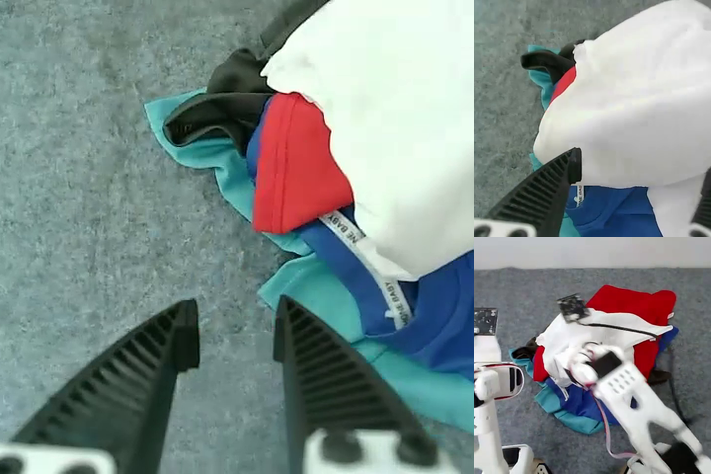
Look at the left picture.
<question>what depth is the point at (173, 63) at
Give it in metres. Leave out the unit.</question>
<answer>0.240</answer>
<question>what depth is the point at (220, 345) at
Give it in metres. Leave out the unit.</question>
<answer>0.253</answer>
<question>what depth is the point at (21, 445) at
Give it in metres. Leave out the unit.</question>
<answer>0.076</answer>
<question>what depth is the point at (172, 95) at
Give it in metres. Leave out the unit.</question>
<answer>0.240</answer>
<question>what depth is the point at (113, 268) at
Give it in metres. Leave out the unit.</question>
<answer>0.245</answer>
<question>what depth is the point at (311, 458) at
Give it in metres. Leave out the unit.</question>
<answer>0.077</answer>
